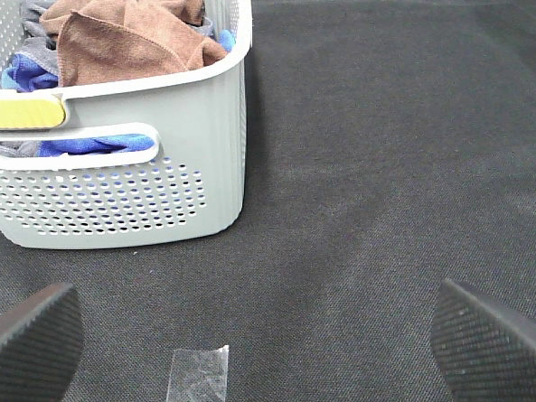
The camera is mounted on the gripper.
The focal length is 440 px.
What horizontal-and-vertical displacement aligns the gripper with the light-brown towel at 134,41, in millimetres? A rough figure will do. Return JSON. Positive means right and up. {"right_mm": -116, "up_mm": 59}
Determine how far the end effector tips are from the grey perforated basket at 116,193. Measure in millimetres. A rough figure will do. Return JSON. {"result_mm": 264}
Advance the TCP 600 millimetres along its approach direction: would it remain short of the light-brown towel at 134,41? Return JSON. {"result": false}
